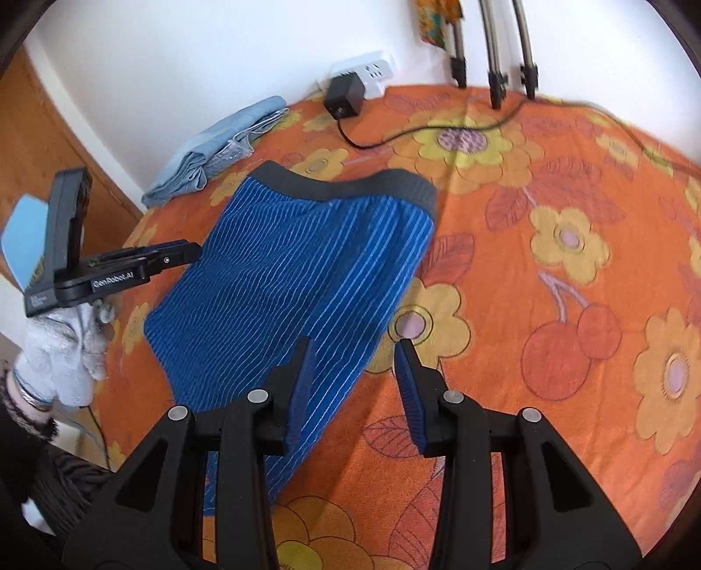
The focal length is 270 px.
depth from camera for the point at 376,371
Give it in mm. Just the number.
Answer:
146
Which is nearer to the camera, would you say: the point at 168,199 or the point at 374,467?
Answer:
point at 374,467
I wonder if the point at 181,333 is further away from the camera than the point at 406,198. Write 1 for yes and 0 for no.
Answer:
1
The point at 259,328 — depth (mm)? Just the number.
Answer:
174
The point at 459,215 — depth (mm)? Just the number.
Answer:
186
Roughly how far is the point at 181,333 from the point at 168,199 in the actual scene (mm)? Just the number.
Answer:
350
